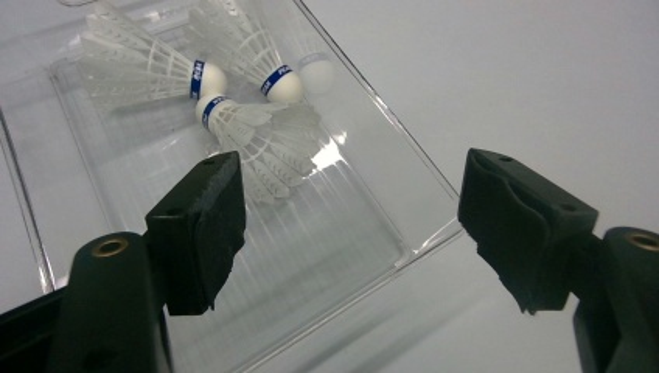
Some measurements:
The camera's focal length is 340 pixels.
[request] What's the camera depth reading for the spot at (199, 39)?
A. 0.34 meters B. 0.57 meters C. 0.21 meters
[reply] C
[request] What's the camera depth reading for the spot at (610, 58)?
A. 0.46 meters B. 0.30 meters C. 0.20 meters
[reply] B
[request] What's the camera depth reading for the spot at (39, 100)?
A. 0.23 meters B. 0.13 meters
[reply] A
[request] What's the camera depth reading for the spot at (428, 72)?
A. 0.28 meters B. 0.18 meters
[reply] A
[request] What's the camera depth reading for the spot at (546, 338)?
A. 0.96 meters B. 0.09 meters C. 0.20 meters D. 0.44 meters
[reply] C
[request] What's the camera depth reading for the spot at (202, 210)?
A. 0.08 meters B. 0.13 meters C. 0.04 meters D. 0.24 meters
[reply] A
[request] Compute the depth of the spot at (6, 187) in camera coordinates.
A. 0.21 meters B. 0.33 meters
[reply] A
